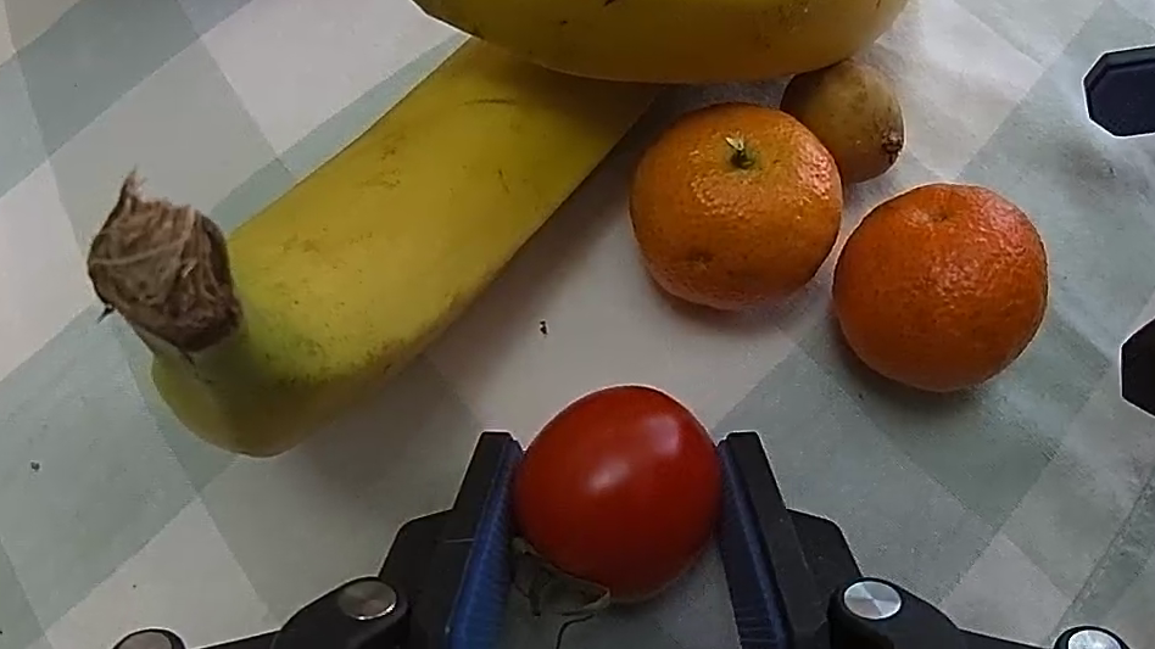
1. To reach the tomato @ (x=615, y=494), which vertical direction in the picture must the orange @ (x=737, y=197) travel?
Down.
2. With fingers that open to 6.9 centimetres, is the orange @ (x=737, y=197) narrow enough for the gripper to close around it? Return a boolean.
True
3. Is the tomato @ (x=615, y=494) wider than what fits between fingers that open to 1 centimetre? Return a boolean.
True
